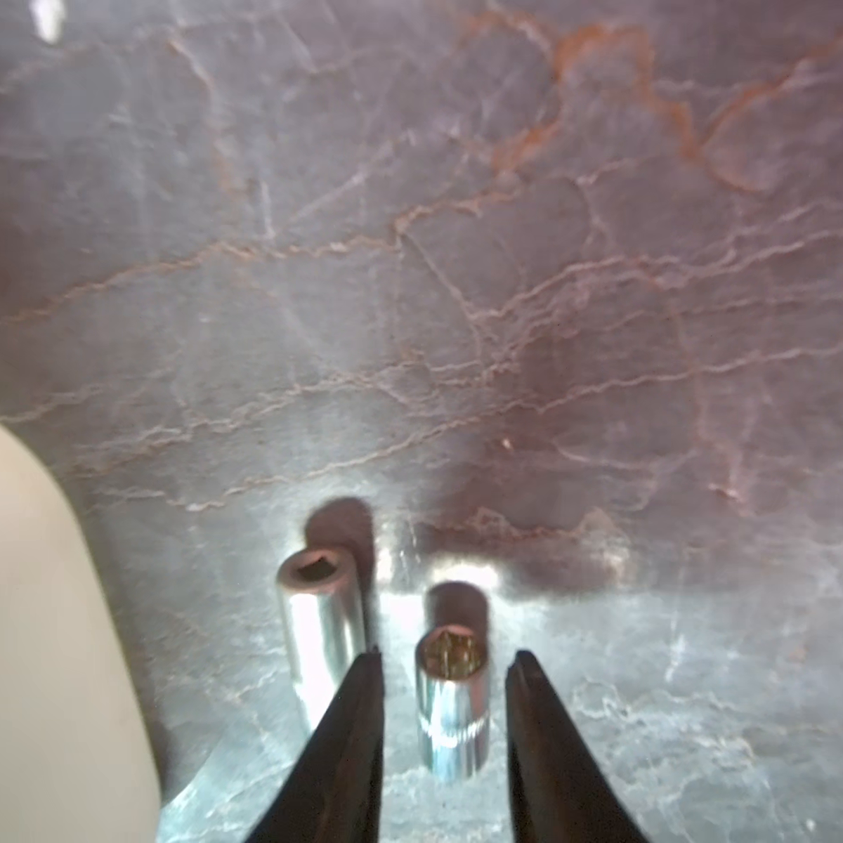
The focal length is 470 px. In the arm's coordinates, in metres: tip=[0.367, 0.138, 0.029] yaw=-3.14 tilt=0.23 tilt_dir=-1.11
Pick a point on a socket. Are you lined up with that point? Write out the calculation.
Socket: pixel (455, 723)
Spot straight below the gripper: (442, 667)
Offset right in the picture ≈ 0.003 m
Offset up in the picture ≈ -0.011 m
Picture right, in the arm's axes = (cos(yaw), sin(yaw)) = (cos(-3.14), sin(-3.14)) = (-1.000, -0.002)
Picture up, in the arm's axes = (-sin(yaw), cos(yaw)) = (0.002, -1.000)
Move = offset right · picture right + offset up · picture up = 0.003 · (-1.000, -0.002) + (-0.011) · (0.002, -1.000) = (-0.003, 0.011) m
New position = tip + move = (0.367, 0.138) + (-0.003, 0.011) = (0.364, 0.149) m
Distance to move = √((-0.003)² + 0.011²) = 0.011 m
Lined up (within 0.02 m)? 0.011 < 0.02, so yes
